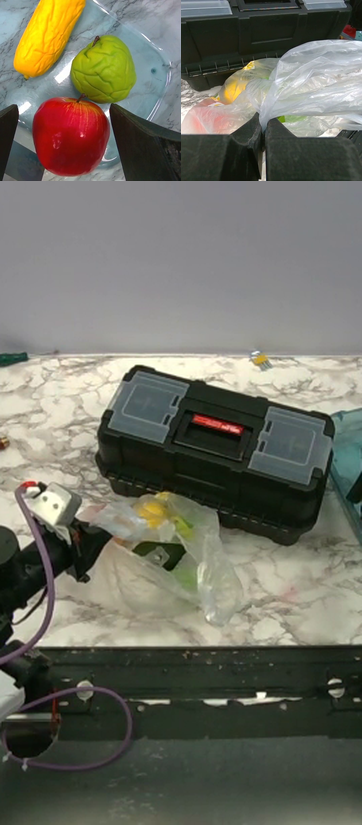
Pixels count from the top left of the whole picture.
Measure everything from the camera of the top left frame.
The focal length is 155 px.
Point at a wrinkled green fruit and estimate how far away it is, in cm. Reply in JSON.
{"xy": [103, 69], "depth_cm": 13.7}
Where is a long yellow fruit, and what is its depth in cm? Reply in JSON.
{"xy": [49, 32], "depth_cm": 15.7}
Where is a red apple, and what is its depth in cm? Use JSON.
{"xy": [71, 135], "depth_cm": 12.0}
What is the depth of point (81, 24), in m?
0.205
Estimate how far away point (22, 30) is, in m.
0.203
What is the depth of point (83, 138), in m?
0.121
